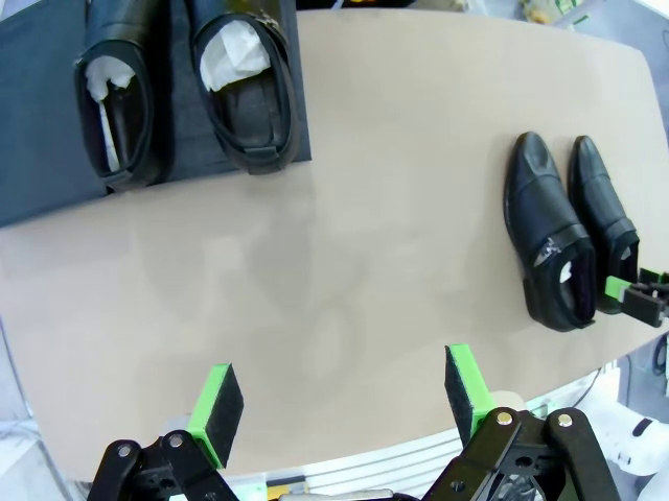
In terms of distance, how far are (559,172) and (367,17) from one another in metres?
0.36

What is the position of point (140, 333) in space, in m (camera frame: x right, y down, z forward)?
(-0.244, 0.096, 0.420)

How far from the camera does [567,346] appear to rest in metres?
0.52

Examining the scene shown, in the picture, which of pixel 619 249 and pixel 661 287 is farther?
pixel 619 249

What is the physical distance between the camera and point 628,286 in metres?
0.34

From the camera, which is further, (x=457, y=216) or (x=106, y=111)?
(x=457, y=216)

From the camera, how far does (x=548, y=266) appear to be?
42.8 centimetres

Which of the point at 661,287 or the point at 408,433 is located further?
the point at 408,433

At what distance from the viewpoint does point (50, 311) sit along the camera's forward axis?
39.5cm

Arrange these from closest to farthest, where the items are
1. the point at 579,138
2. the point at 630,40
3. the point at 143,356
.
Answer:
the point at 143,356 → the point at 579,138 → the point at 630,40

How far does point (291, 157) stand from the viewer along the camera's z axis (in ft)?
0.98

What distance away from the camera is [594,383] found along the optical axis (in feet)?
2.25

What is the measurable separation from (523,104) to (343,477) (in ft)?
2.28

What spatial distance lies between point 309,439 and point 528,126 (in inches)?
21.12

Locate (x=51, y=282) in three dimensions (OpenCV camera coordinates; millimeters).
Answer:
(-372, 34, 393)

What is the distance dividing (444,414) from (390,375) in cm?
11.1

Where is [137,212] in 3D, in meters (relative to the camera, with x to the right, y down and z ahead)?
(-0.240, -0.052, 0.409)

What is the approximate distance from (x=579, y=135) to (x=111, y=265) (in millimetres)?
702

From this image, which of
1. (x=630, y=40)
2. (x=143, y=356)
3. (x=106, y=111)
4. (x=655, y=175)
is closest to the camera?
(x=106, y=111)

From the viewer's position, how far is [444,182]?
0.47m

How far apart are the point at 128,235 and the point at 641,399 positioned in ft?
8.71

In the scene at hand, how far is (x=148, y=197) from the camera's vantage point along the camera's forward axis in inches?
16.17

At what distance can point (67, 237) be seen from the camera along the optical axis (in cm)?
39.4
